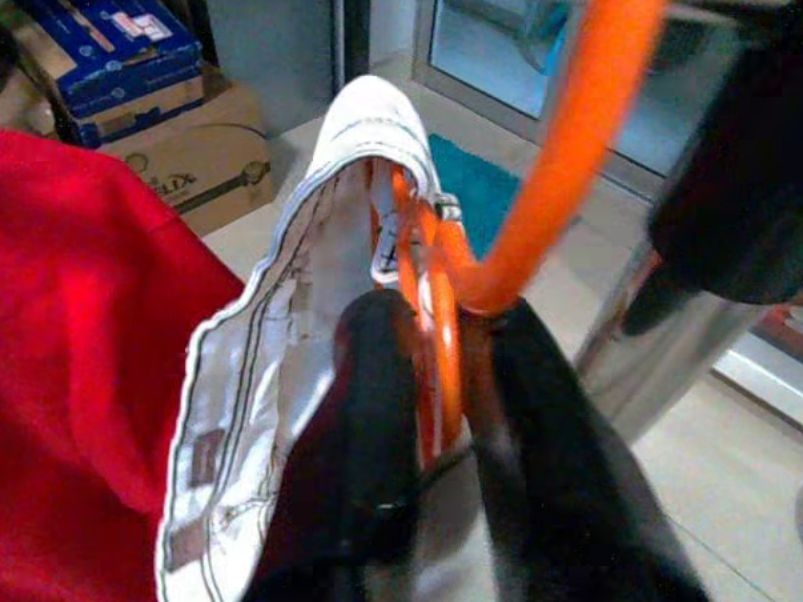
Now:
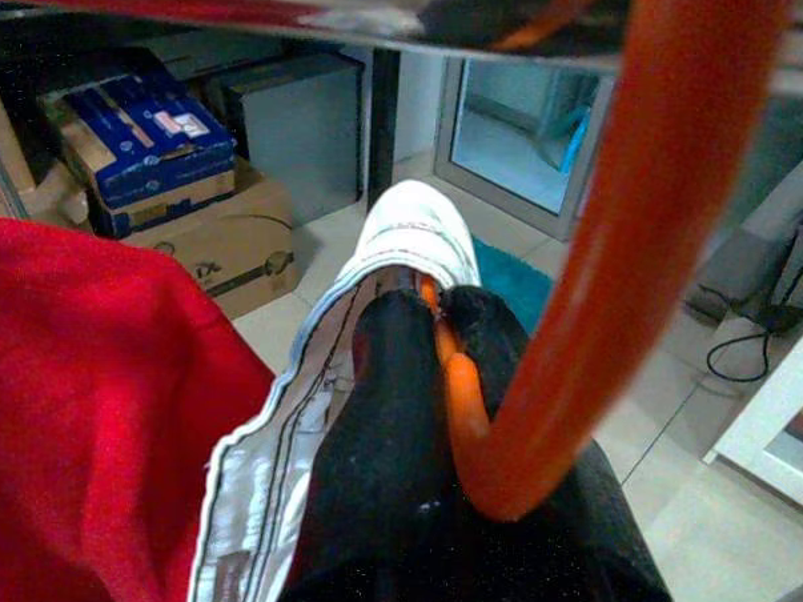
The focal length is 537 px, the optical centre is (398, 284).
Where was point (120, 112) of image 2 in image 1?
[75, 13]
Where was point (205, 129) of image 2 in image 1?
[168, 32]
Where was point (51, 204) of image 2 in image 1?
[14, 114]
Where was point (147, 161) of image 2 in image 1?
[109, 67]
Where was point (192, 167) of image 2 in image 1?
[157, 73]
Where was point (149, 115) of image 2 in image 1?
[107, 16]
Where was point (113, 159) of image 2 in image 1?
[74, 64]
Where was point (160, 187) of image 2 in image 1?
[126, 94]
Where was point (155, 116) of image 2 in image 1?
[112, 17]
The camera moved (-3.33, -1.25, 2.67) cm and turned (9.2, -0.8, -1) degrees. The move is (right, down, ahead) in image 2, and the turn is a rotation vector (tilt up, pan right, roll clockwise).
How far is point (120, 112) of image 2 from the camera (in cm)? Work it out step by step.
Same point in image 1: (75, 13)
Lens distortion: small
Corrected for the turn = (75, 13) rotated by (-9.2, 0.8, 1) degrees = (109, 111)
Disparity in x = 109 − 120 = -11 px
Pixels from centre = 109 − 398 = -289 px
Depth = (focal length × move right − pixels from centre × move ahead) ÷ disparity = (537 × (-3.33) − (-289) × 2.67) ÷ (-11) = (-1788.21 − (-771.63)) ÷ (-11) = -1016.58 ÷ (-11) = 92.4 cm
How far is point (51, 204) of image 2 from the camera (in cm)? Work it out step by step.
Same point in image 1: (14, 114)
Lens distortion: small
Corrected for the turn = (14, 114) rotated by (-9.2, 0.8, 1) degrees = (41, 200)
Disparity in x = 41 − 51 = -10 px
Pixels from centre = 41 − 398 = -357 px
Depth = (focal length × move right − pixels from centre × move ahead) ÷ disparity = (537 × (-3.33) − (-357) × 2.67) ÷ (-10) = (-1788.21 − (-953.19)) ÷ (-10) = -835.02 ÷ (-10) = 83.5 cm
